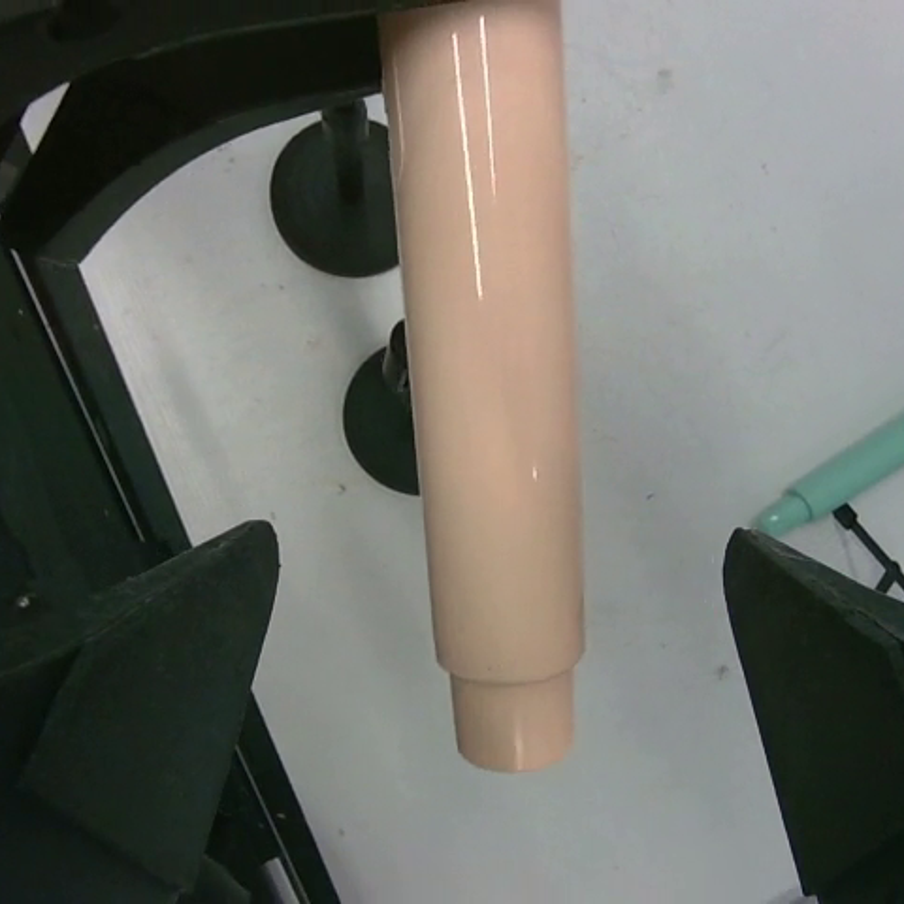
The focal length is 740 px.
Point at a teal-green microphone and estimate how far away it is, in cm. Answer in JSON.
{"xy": [895, 449], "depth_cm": 55.4}
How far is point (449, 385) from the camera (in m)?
0.13
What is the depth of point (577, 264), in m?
0.55
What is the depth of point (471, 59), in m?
0.12
